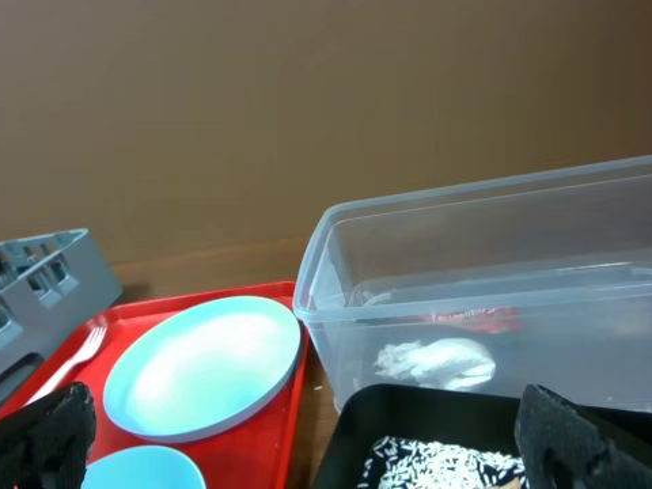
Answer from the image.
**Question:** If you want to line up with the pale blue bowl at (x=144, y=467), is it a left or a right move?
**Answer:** Left.

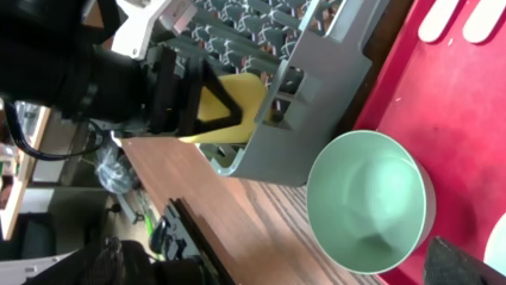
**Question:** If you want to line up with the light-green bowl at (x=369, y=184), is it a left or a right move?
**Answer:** Right.

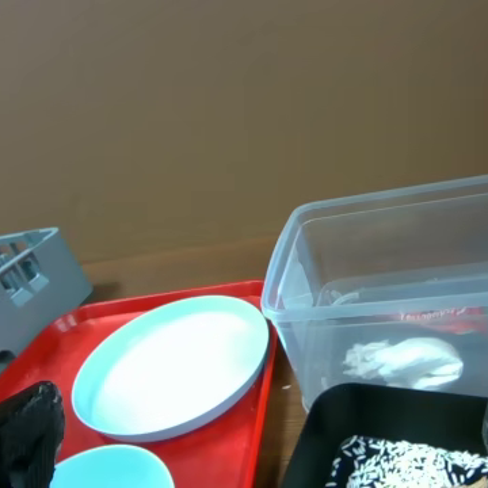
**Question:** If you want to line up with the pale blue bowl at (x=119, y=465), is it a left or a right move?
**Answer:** Left.

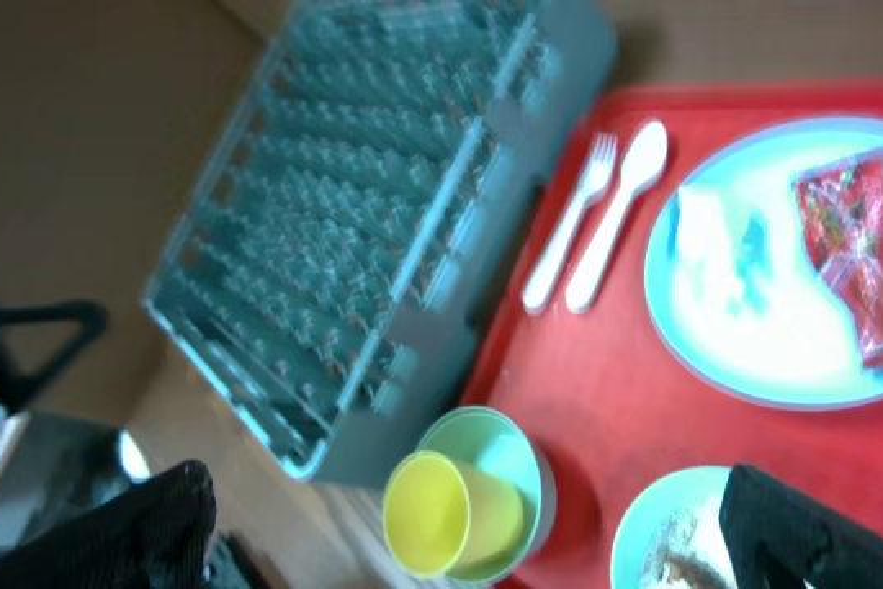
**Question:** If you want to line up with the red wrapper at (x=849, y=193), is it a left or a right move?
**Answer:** Right.

